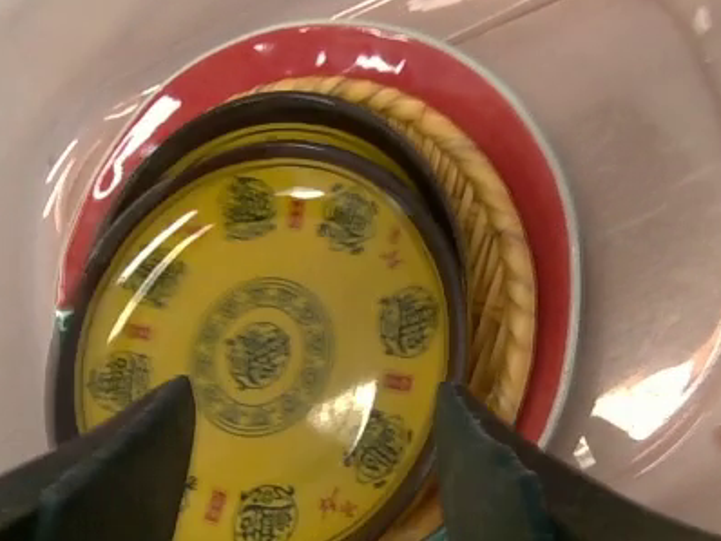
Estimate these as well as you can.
**Could you check which is nearer to the camera, the surface at (471, 502) or the surface at (459, 24)? Answer in JSON.**
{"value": "surface at (471, 502)"}

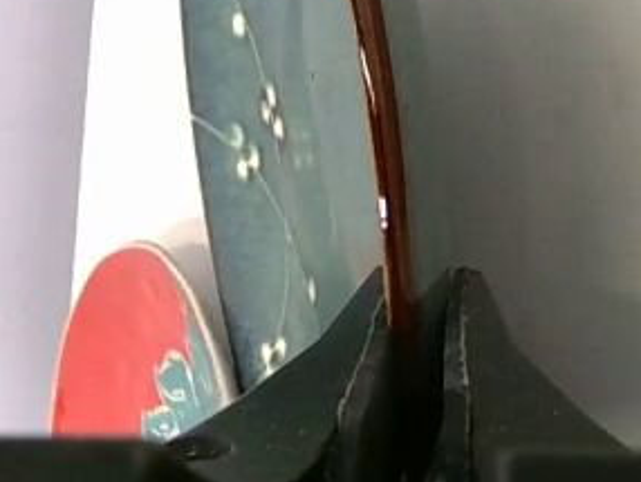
**Could you check which is nearer to the camera, the surface at (263, 227) or the surface at (330, 193)? Answer in JSON.**
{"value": "surface at (330, 193)"}

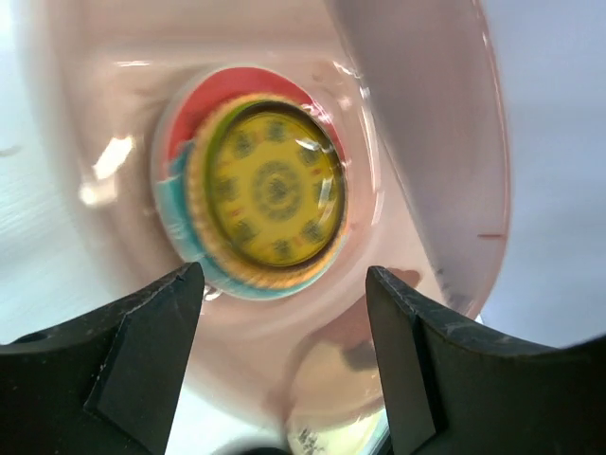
**Could you check which is nearer to the camera, the surface at (545, 109) or the surface at (133, 191)? Answer in JSON.**
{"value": "surface at (133, 191)"}

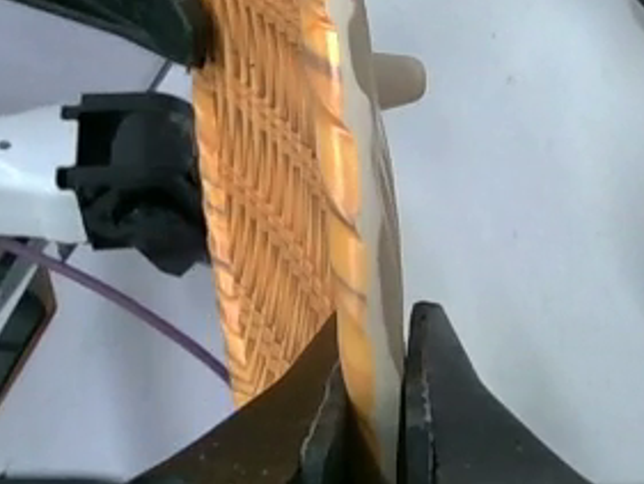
**Could you check which is nearer to the camera, the surface at (342, 95) or the surface at (92, 138)? Answer in JSON.**
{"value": "surface at (342, 95)"}

